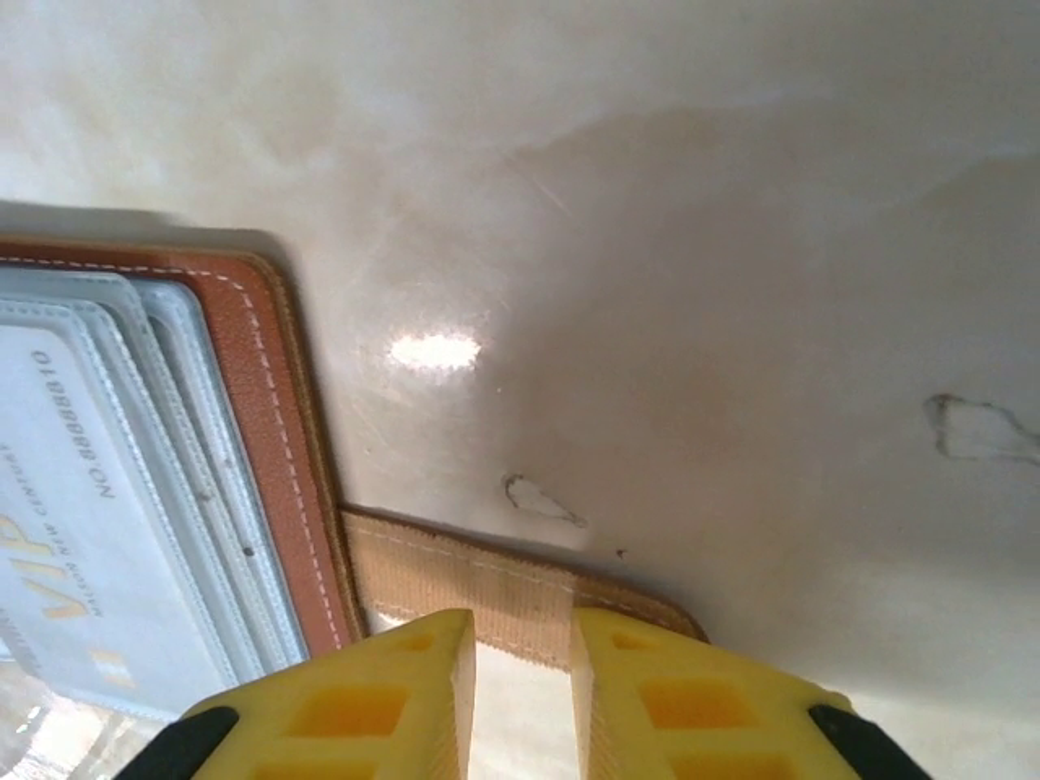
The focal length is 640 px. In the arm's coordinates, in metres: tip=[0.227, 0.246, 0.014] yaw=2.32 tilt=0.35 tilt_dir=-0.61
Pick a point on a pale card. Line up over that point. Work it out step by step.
Pale card: pixel (98, 538)
Where the gripper would land: (535, 613)
Error right in the picture ~ -0.071 m
Error up in the picture ~ 0.006 m
Picture right, in the arm's axes = (cos(yaw), sin(yaw)) = (cos(2.32), sin(2.32)) = (-0.681, 0.732)
Picture up, in the arm's axes = (-sin(yaw), cos(yaw)) = (-0.732, -0.681)
Move = error right * picture right + error up * picture up = -0.071 * (-0.681, 0.732) + 0.006 * (-0.732, -0.681) = (0.044, -0.056) m
Goal = tip + move = (0.227, 0.246) + (0.044, -0.056) = (0.271, 0.190) m
Length of the move = sqrt(0.044**2 + (-0.056)**2) = 0.071 m
Lined up to begin with (within 0.02 m)? 0.071 >= 0.02, so no
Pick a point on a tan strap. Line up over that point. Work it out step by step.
Tan strap: pixel (441, 569)
Where the gripper would land: (535, 613)
Error right in the picture ~ -0.016 m
Error up in the picture ~ 0.005 m
Picture right, in the arm's axes = (cos(yaw), sin(yaw)) = (cos(2.32), sin(2.32)) = (-0.681, 0.732)
Picture up, in the arm's axes = (-sin(yaw), cos(yaw)) = (-0.732, -0.681)
Move = error right * picture right + error up * picture up = -0.016 * (-0.681, 0.732) + 0.005 * (-0.732, -0.681) = (0.007, -0.015) m
Goal = tip + move = (0.227, 0.246) + (0.007, -0.015) = (0.234, 0.231) m
Length of the move = sqrt(0.007**2 + (-0.015)**2) = 0.017 m
Lined up to begin with (within 0.02 m)? 0.017 < 0.02, so yes
